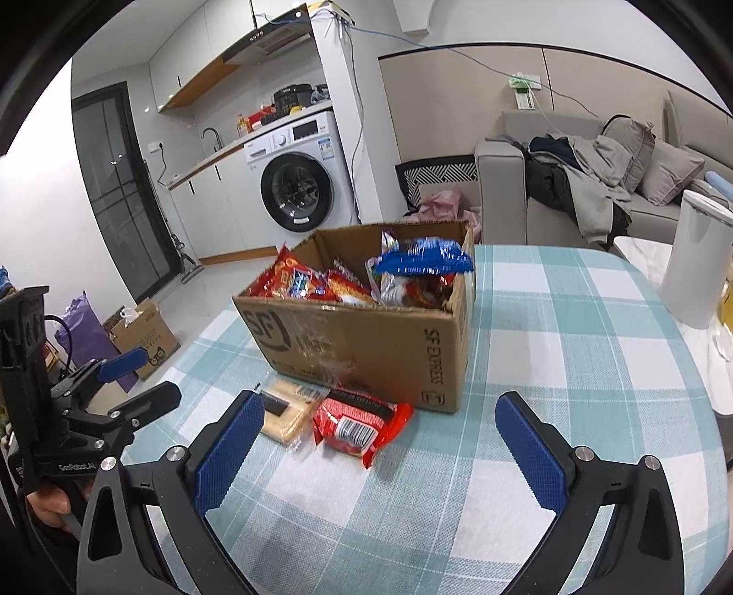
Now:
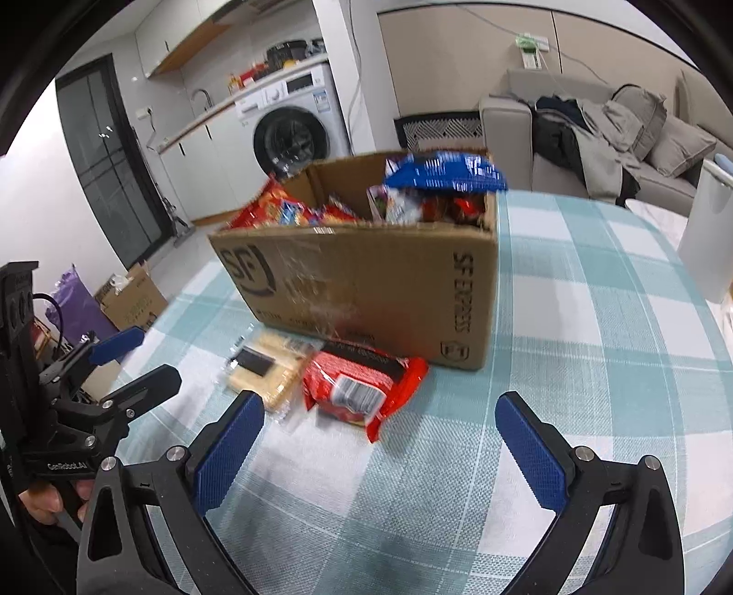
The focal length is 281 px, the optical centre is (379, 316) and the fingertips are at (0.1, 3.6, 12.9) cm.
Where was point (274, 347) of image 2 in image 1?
[288, 393]
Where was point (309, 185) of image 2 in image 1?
[316, 250]
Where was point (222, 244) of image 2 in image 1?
[245, 306]
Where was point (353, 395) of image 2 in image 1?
[352, 432]
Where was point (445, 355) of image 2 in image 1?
[426, 401]
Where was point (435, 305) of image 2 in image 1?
[415, 364]
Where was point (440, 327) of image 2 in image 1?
[420, 381]
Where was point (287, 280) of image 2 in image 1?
[299, 340]
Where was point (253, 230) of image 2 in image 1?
[272, 299]
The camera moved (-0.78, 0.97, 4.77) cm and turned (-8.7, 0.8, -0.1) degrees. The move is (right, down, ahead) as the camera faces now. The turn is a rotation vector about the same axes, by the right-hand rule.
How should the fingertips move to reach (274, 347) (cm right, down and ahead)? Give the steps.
In image 1: (288, 393)
Lens distortion: too large to triangulate
Depth by eye: about 21.1 cm
Right of the camera: about -8.3 cm
Down from the camera: about 2.5 cm
From the fingertips = (right, down, depth) - fingertips = (-8.3, 2.5, 21.1) - (0.1, 3.6, 12.9) = (-8.4, -1.1, 8.2) cm
Would the fingertips close on that exact spot? no
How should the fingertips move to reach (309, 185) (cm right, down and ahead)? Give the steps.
In image 1: (316, 250)
Lens distortion: too large to triangulate
Depth by eye: about 28.6 cm
Right of the camera: about -7.9 cm
Down from the camera: about -14.9 cm
From the fingertips = (right, down, depth) - fingertips = (-7.9, -14.9, 28.6) - (0.1, 3.6, 12.9) = (-8.0, -18.5, 15.7) cm
Would the fingertips close on that exact spot? no
